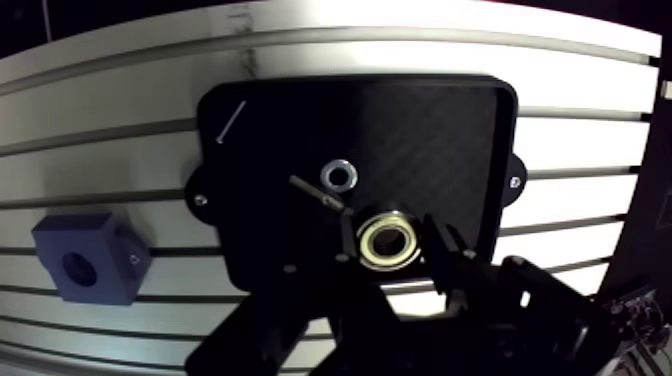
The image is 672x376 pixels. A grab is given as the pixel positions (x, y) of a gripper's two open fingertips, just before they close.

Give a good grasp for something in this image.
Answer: [[486, 130], [517, 132]]

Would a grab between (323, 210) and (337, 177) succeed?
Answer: Yes

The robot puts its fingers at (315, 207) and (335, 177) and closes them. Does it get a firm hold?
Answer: Yes

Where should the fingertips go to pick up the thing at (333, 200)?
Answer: [[309, 208], [331, 171]]

